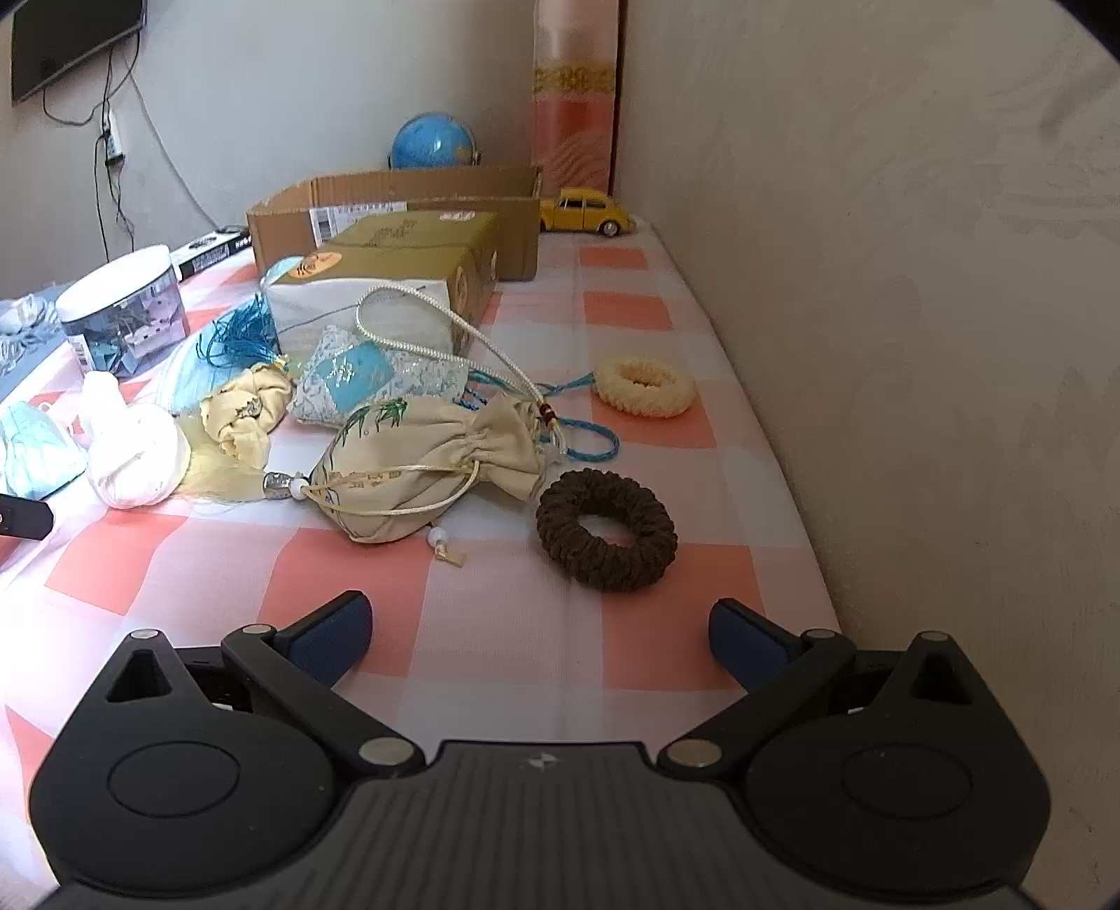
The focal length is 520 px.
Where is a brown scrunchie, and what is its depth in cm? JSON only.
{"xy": [608, 567], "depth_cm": 15.4}
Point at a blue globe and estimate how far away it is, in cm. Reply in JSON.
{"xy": [433, 140], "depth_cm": 94.8}
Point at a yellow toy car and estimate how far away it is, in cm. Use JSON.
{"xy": [581, 210], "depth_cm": 45.7}
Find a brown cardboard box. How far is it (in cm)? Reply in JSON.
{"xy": [289, 225], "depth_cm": 32.3}
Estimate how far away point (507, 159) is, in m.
1.14
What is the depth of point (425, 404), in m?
0.19
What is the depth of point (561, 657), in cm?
14.5
